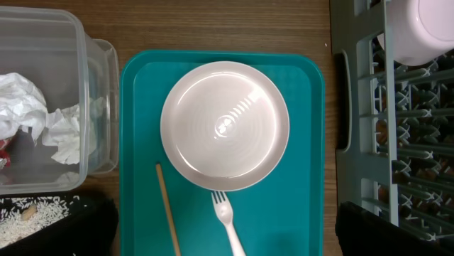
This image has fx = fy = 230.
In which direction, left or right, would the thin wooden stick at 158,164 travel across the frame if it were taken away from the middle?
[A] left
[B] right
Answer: [A] left
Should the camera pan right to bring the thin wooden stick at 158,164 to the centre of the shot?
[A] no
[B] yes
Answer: [A] no
